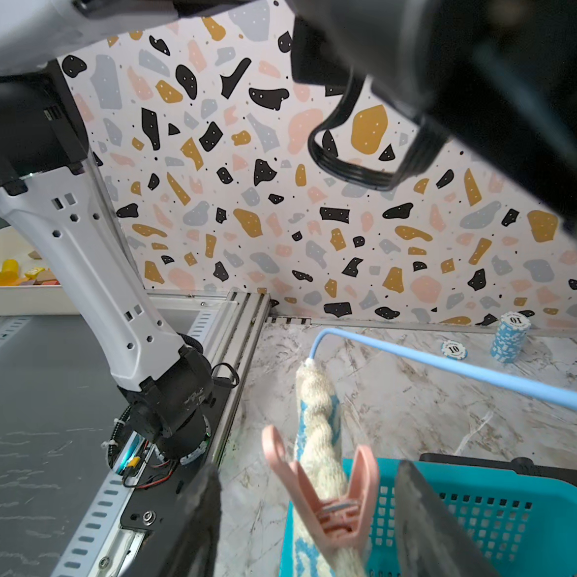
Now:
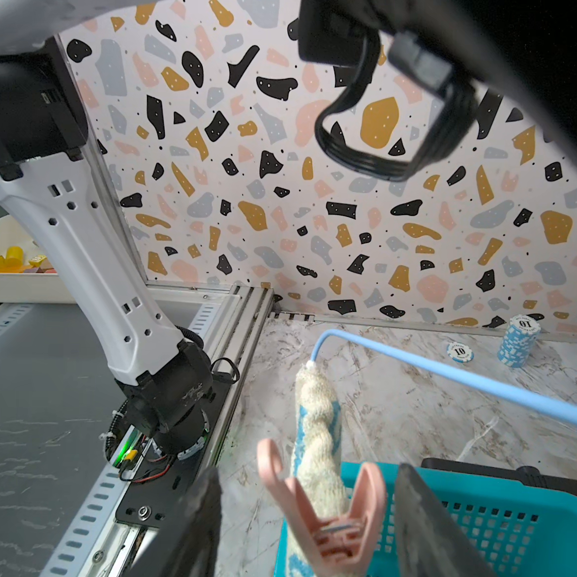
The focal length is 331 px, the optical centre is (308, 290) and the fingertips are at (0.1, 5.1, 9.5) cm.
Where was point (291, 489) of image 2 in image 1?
[293, 470]
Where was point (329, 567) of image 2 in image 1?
[332, 542]
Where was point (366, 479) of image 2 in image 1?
[361, 459]
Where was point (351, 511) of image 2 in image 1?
[350, 491]
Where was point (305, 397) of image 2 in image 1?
[305, 392]
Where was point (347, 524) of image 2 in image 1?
[346, 503]
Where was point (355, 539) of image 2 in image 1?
[354, 516]
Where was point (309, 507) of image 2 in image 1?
[311, 489]
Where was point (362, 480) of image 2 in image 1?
[357, 461]
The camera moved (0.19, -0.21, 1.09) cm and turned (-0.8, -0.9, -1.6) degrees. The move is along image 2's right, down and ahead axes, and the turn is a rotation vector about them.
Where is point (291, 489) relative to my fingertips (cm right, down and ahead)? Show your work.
In image 1: (293, 470)
Lens distortion: small
Corrected for the turn = (293, 470) rotated by (0.8, 0.9, 1.6) degrees = (293, 464)
Shift in y = 464 − 489 = -25 px
Pixels from centre = 464 − 290 = 174 px
Depth = (focal length × move down − pixels from centre × move ahead) / shift = (331 × (-0.21) − 174 × 1.09) / (-25) = (-69.51 − 189.66) / (-25) = -259.17 / (-25) = 10.4 cm
Right of the camera ≈ -0.5 cm
Down from the camera ≈ 5.8 cm
From the fingertips = (right, down, depth) − fingertips = (-0.5, 5.8, 10.4) − (0.1, 5.1, 9.5) = (-0.6, 0.7, 0.9) cm
Would the fingertips close on that exact spot? maybe
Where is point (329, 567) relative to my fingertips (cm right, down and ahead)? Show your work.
In image 1: (332, 542)
Lens distortion: small
Corrected for the turn = (332, 542) rotated by (0.8, 0.9, 1.6) degrees = (330, 536)
Shift in y = 536 − 567 = -31 px
Pixels from centre = 536 − 290 = 246 px
Depth = (focal length × move down − pixels from centre × move ahead) / shift = (331 × (-0.21) − 246 × 1.09) / (-31) = (-69.51 − 268.14) / (-31) = -337.65 / (-31) = 10.9 cm
Right of the camera ≈ 0.7 cm
Down from the camera ≈ 8.5 cm
From the fingertips = (right, down, depth) − fingertips = (0.7, 8.5, 10.9) − (0.1, 5.1, 9.5) = (0.6, 3.4, 1.4) cm
Would the fingertips close on that exact spot? no
